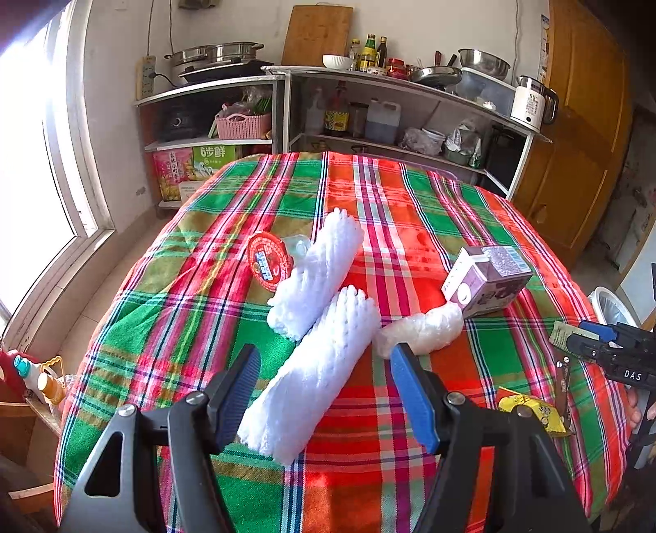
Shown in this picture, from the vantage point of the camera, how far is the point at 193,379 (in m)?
0.134

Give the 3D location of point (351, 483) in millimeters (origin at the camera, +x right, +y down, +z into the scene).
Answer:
(14, 105, 101)

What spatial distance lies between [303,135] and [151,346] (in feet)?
3.960

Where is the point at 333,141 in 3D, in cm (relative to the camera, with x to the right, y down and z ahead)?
(4.6, -71.0, 113.7)

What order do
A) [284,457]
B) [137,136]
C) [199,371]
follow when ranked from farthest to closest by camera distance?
[137,136]
[199,371]
[284,457]

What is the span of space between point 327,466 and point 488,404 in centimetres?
11.8

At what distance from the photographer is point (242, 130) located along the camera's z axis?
81.4 cm

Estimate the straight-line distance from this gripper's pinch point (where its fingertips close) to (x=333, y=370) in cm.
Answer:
1.6

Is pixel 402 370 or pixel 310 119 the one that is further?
pixel 310 119

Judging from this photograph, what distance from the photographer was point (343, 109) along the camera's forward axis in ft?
3.230

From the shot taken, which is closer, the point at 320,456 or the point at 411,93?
the point at 320,456

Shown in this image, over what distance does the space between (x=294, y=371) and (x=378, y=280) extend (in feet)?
0.406

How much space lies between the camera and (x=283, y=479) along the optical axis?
0.325 ft

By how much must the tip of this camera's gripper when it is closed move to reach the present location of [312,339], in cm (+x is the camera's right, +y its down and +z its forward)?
(-0.6, -0.4, 0.5)

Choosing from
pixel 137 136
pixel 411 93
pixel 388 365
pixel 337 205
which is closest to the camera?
pixel 388 365

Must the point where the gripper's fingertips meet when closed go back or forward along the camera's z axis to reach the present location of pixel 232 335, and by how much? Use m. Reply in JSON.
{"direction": "forward", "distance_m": 0.032}

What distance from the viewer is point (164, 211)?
3.795 feet

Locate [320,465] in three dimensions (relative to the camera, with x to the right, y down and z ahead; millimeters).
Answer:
(-2, 96, 107)

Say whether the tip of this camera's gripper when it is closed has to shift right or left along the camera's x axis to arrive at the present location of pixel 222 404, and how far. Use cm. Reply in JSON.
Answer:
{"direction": "left", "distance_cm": 3.3}

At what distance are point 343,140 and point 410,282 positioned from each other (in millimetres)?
1116

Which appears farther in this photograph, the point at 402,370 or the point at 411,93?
the point at 411,93

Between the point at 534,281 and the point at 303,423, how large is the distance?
12.38 inches

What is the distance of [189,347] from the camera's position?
0.487ft

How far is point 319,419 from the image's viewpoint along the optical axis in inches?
4.35

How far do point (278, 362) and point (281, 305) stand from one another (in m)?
0.037

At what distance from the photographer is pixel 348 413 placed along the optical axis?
5.23 inches

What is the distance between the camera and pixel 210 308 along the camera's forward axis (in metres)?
0.173
